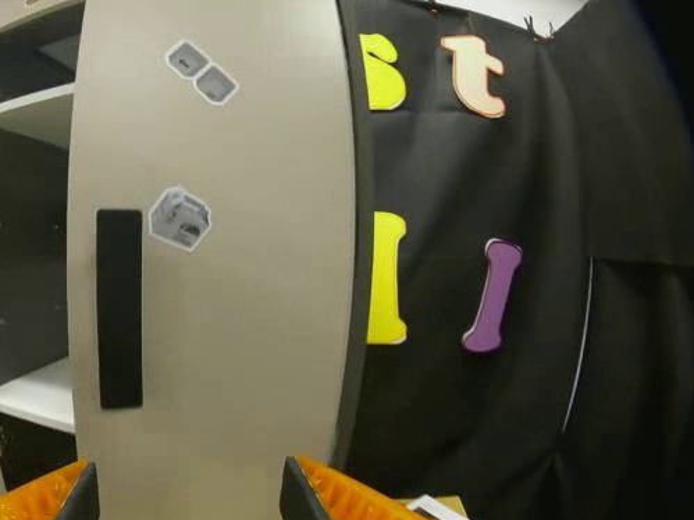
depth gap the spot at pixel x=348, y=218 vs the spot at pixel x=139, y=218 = 5.3 in.
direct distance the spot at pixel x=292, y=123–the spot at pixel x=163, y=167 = 5.2 in.
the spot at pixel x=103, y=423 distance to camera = 9.7 in.
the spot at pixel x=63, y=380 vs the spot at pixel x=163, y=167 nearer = The spot at pixel x=163, y=167.
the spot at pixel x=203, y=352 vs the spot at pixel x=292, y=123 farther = The spot at pixel x=292, y=123.
